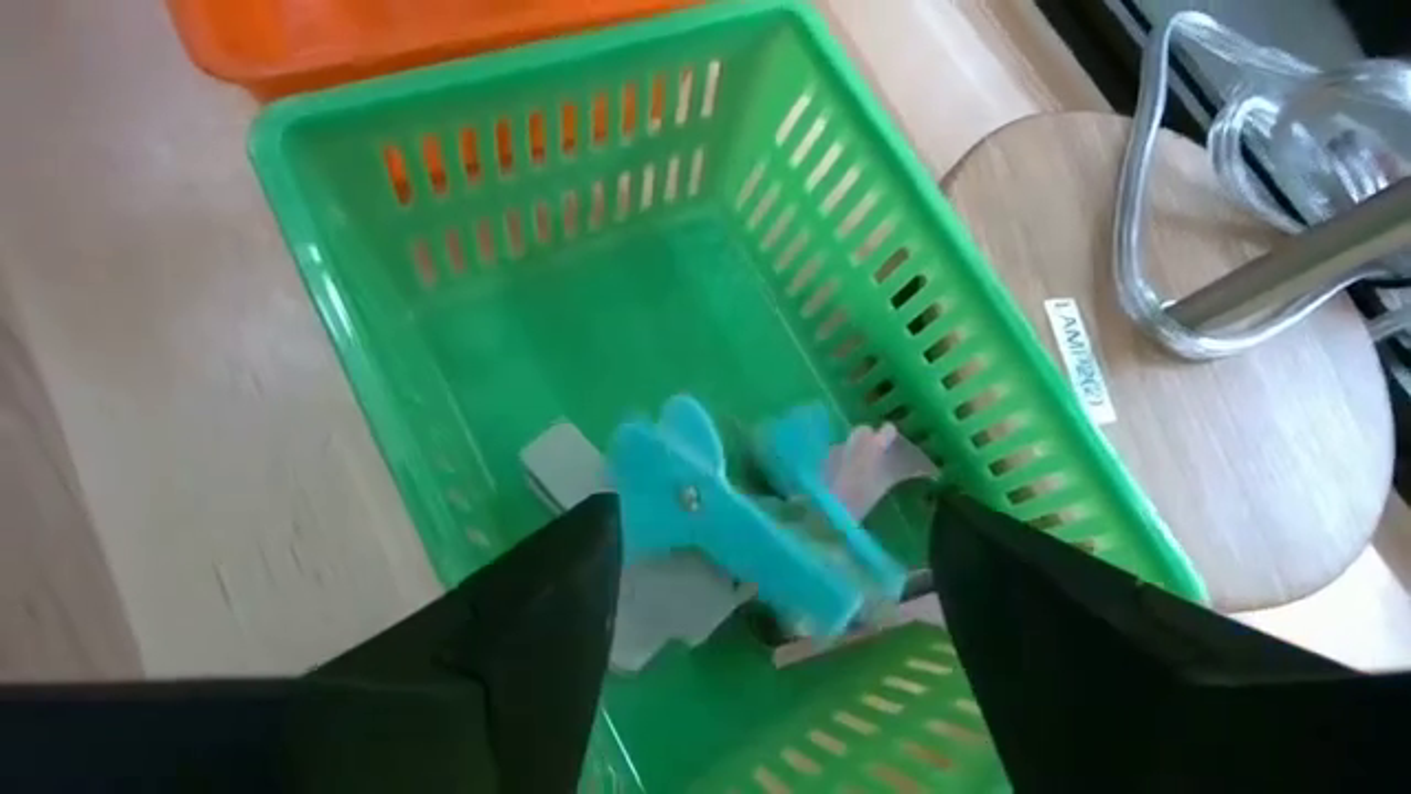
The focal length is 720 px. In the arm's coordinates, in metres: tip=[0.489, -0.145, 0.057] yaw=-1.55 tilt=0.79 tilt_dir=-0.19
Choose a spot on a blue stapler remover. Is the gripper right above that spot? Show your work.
Blue stapler remover: at (739, 530)
Spot straight below the gripper: (767, 537)
Gap right in the picture ≈ -0.004 m
Gap up in the picture ≈ 0.002 m
Picture right, in the arm's axes = (cos(yaw), sin(yaw)) = (cos(-1.55), sin(-1.55)) = (0.021, -1.000)
Picture up, in the arm's axes = (-sin(yaw), cos(yaw)) = (1.000, 0.021)
Move = gap right × picture right + gap up × picture up = -0.004 × (0.021, -1.000) + 0.002 × (1.000, 0.021) = (0.002, 0.004) m
New position = tip + move = (0.489, -0.145) + (0.002, 0.004) = (0.491, -0.141) m
Distance to move = √(0.002² + 0.004²) = 0.004 m
Lined up (within 0.02 m)? 0.004 < 0.02, so yes
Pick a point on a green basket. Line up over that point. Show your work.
Green basket: at (927, 378)
Spot straight below the gripper: (767, 537)
Gap right in the picture ≈ 0.042 m
Gap up in the picture ≈ 0.041 m
Picture right, in the arm's axes = (cos(yaw), sin(yaw)) = (cos(-1.55), sin(-1.55)) = (0.021, -1.000)
Picture up, in the arm's axes = (-sin(yaw), cos(yaw)) = (1.000, 0.021)
Move = gap right × picture right + gap up × picture up = 0.042 × (0.021, -1.000) + 0.041 × (1.000, 0.021) = (0.042, -0.041) m
New position = tip + move = (0.489, -0.145) + (0.042, -0.041) = (0.531, -0.186) m
Distance to move = √(0.042² + (-0.041)²) = 0.059 m
Already lined up (within 0.02 m)? 0.059 ≥ 0.02, so no
